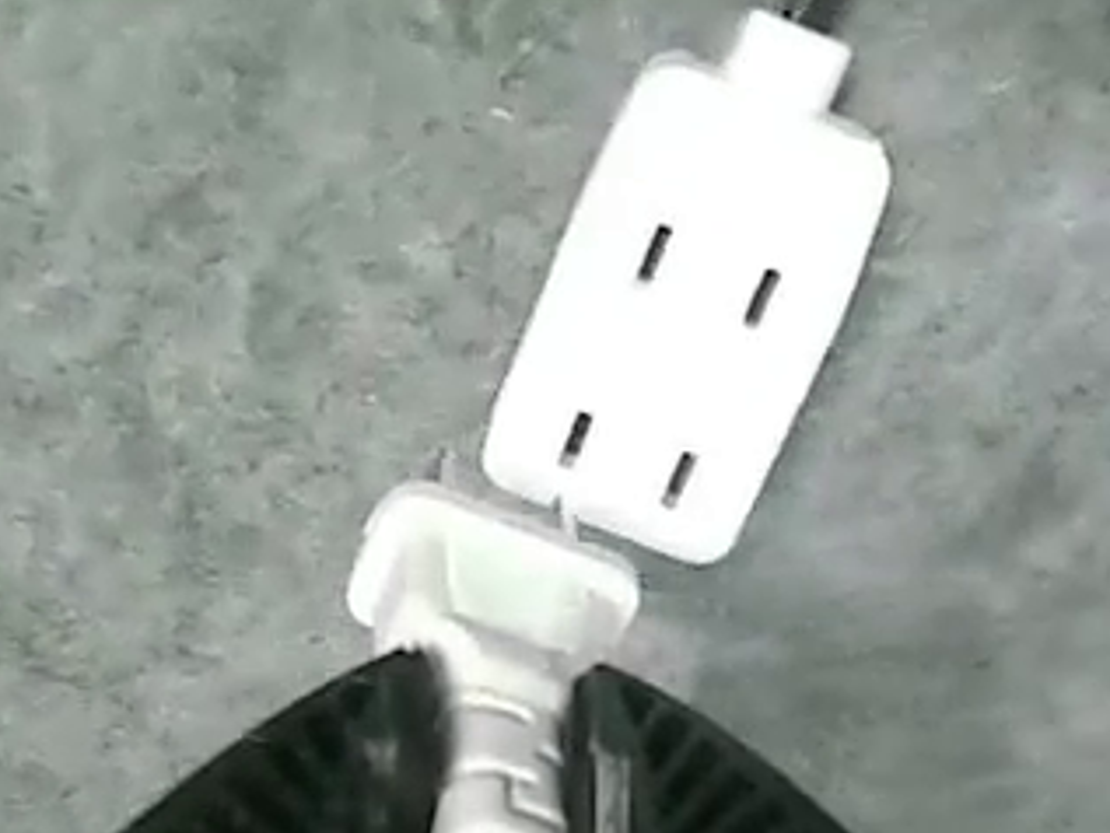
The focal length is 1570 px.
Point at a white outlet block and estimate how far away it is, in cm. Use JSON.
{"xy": [691, 337], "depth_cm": 16.4}
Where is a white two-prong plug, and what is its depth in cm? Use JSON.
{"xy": [481, 582], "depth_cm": 14.3}
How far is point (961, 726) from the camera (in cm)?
21.2
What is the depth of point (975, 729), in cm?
21.2
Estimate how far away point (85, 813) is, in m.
0.226
